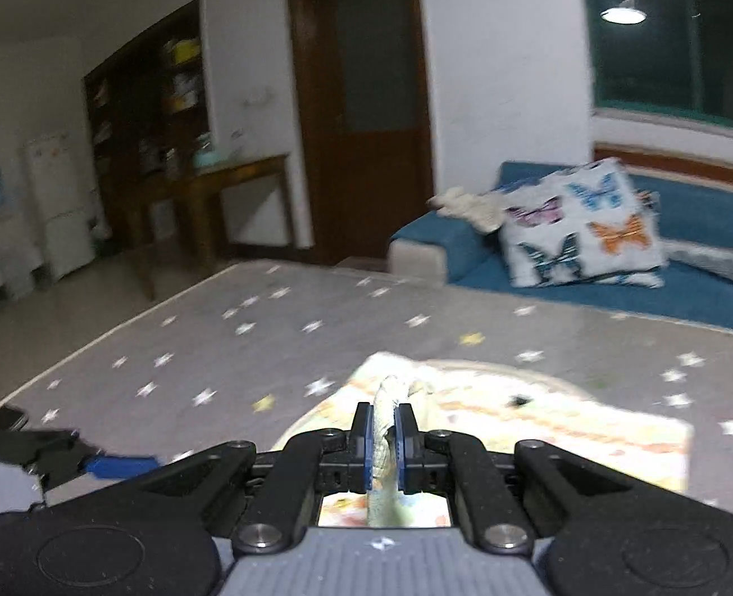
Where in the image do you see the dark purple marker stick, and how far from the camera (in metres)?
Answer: I can't find the dark purple marker stick in this picture.
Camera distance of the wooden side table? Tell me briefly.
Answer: The wooden side table sits about 2.1 m away.
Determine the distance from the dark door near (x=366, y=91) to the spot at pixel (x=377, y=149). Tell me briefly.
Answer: approx 0.4 m
